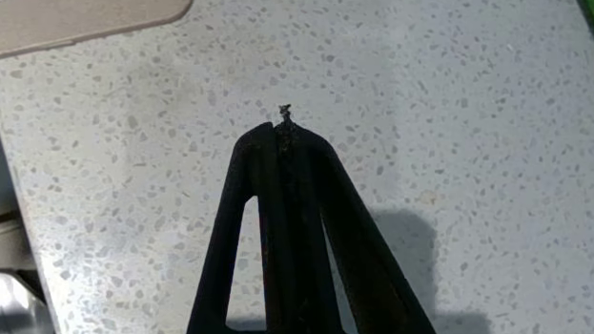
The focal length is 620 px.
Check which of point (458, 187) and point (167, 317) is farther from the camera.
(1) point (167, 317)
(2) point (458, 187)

(2)

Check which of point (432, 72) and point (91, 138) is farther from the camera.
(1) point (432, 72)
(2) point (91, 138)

(1)

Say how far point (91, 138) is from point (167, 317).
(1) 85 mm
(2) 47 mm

(1)

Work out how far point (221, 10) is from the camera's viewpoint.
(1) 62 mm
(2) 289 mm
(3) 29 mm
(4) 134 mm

(2)

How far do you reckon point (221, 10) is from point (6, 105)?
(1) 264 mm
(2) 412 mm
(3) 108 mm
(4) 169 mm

(3)

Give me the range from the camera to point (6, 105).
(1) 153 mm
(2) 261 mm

(2)

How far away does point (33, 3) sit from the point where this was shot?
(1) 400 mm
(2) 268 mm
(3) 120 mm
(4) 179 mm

(2)

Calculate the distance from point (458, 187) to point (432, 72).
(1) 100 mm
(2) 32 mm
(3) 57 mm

(3)

